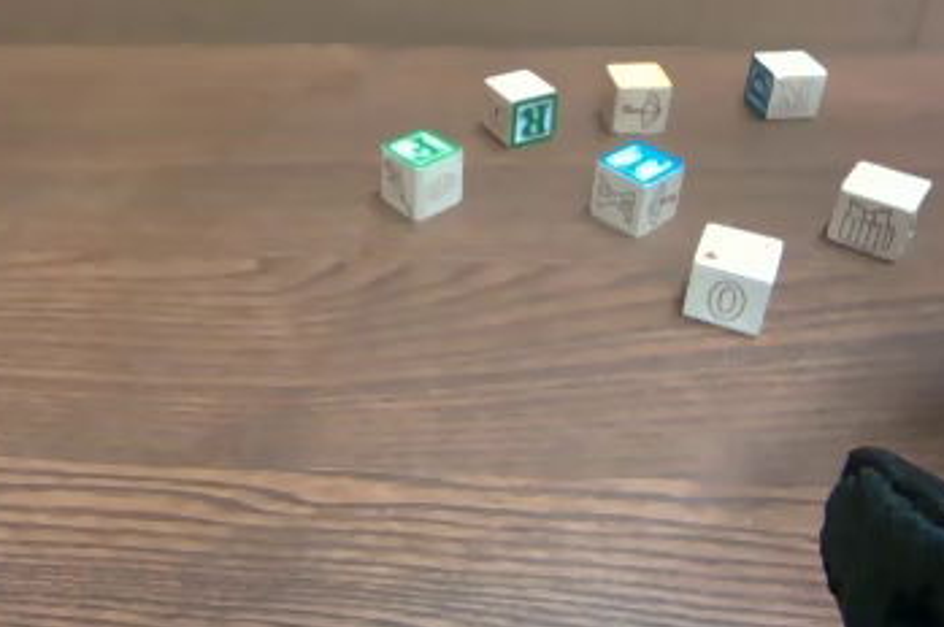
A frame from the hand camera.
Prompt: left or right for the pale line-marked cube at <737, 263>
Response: right

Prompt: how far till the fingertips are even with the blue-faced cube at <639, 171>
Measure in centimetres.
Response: 29.4cm

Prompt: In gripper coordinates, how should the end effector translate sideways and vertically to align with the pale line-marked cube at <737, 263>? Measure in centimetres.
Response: 14.9cm to the right, then 10.7cm down

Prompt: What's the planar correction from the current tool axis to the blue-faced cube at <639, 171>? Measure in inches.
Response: 5.1in to the right, then 3.9in down

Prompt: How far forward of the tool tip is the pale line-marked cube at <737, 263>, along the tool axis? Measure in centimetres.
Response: 22.6cm

